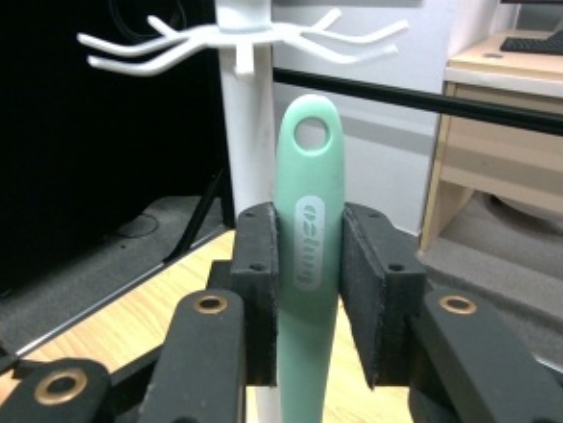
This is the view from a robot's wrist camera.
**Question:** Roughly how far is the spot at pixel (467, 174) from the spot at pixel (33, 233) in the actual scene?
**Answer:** approx. 58.7 in

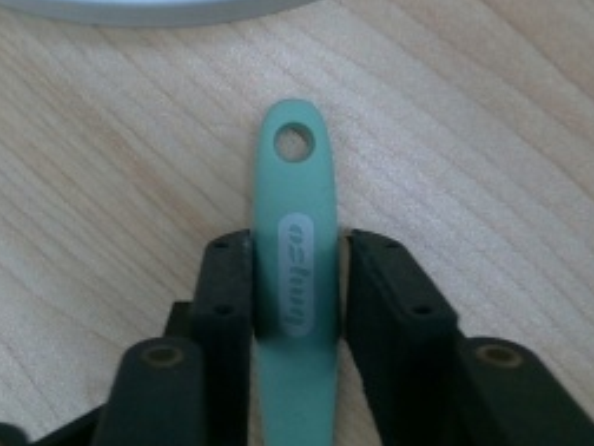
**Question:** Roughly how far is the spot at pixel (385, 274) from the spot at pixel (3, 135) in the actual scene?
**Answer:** approx. 3.3 in

